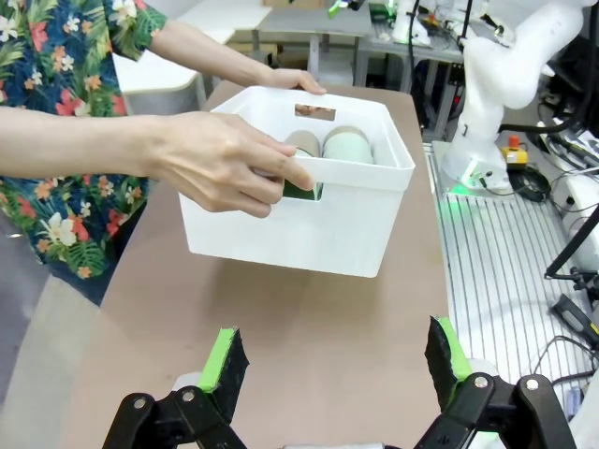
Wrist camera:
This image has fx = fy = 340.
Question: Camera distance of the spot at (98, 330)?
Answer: 49.6cm

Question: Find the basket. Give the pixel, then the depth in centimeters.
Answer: (309, 210), 38.3cm

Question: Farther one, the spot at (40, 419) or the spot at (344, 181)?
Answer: the spot at (40, 419)

